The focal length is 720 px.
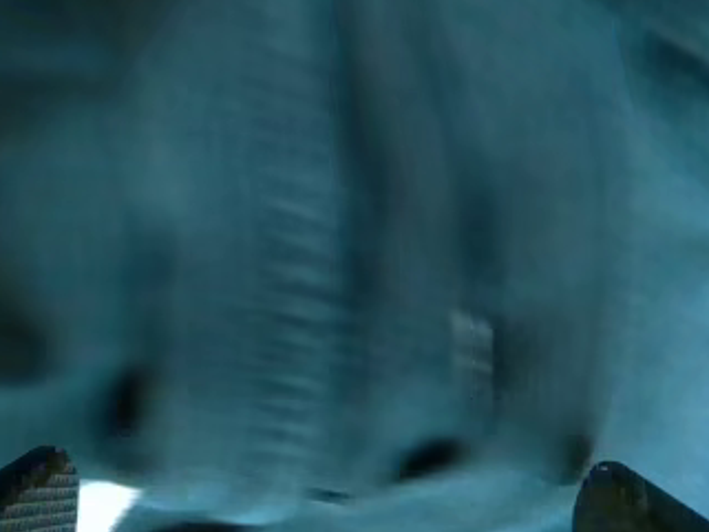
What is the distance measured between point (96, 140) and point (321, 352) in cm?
5.7

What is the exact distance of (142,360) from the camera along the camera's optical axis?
0.128 metres

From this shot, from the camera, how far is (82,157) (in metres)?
0.105

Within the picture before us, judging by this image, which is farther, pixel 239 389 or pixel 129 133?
pixel 239 389

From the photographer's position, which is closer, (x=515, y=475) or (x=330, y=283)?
(x=330, y=283)

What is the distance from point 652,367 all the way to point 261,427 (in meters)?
0.099

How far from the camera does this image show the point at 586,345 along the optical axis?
16.2 cm

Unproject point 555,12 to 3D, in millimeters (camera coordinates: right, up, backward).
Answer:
(34, 43, -120)

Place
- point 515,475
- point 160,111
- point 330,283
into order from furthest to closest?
point 515,475 > point 330,283 > point 160,111

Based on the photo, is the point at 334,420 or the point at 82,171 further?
the point at 334,420

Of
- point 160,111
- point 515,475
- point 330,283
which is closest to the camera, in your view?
point 160,111

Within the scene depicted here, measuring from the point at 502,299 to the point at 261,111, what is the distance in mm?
65

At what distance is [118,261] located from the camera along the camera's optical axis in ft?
0.382

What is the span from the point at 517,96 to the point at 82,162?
73 mm

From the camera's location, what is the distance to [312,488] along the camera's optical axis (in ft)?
0.513

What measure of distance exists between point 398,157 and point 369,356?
0.133ft

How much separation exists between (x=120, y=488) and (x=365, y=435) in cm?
5.2

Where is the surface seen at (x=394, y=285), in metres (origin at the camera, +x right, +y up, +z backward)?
(0.007, -0.004, -0.135)

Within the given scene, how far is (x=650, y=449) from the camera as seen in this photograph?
0.201m

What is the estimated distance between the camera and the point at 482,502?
0.178m

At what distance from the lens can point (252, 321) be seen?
0.129 meters

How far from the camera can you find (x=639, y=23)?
0.128 meters

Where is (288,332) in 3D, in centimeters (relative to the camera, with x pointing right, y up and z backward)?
(-1.2, -1.2, -13.2)
